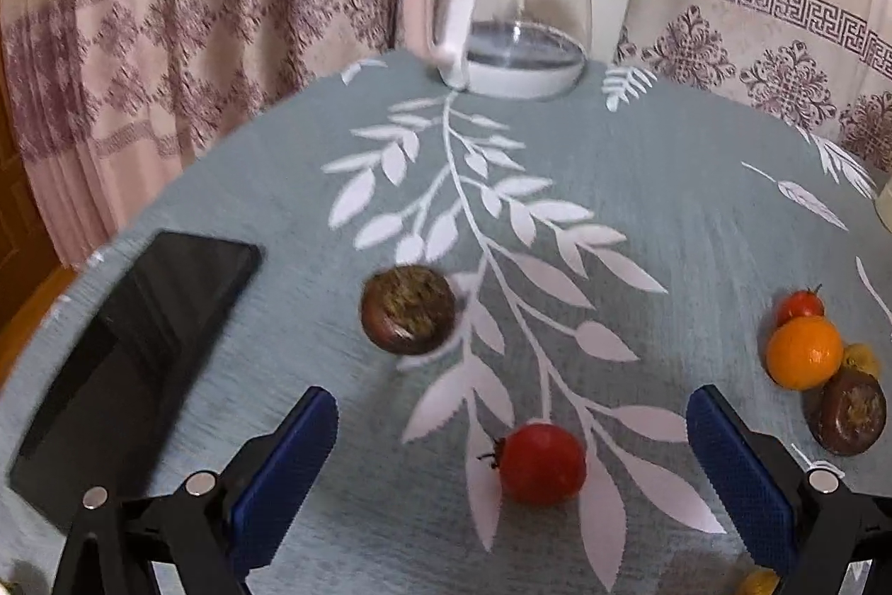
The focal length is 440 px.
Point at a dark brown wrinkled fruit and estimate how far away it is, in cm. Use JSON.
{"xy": [408, 310], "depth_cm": 16.5}
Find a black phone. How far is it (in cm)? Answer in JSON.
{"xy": [138, 344], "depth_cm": 13.5}
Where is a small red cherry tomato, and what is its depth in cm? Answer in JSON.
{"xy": [541, 462], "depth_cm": 12.4}
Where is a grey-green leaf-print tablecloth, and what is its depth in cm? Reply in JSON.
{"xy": [655, 202], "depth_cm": 27.1}
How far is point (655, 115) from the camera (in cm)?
38.1
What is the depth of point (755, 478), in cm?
7.0
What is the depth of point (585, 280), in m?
0.214
